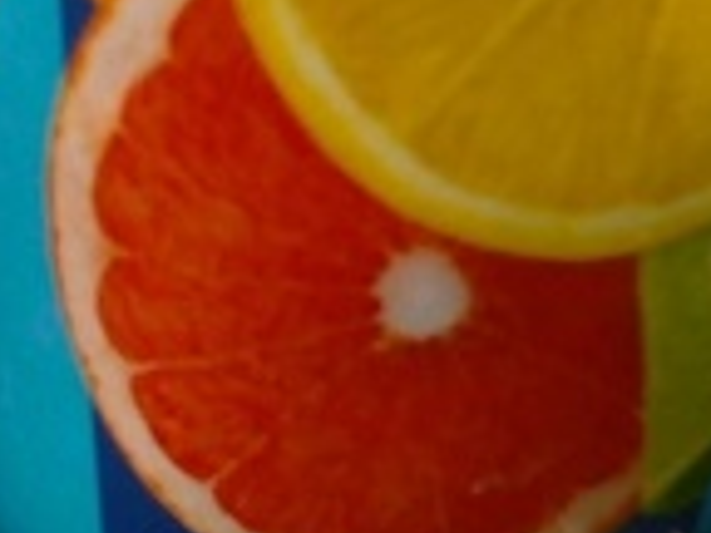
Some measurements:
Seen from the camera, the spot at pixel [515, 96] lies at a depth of 5 centimetres.
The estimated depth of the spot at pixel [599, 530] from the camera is 6 centimetres.
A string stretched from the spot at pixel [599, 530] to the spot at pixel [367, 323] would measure 2 centimetres.
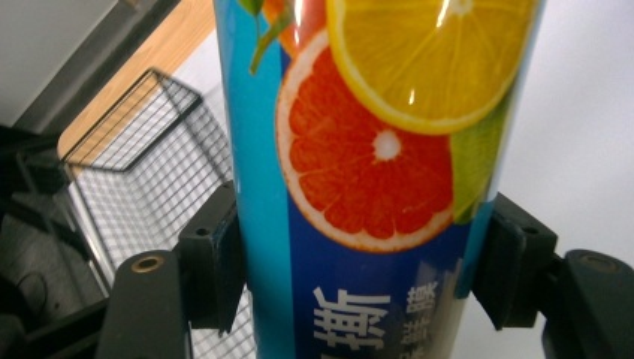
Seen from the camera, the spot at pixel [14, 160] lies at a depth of 116 centimetres.
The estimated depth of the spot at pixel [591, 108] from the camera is 26 centimetres.
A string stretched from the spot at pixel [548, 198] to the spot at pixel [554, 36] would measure 14 centimetres.
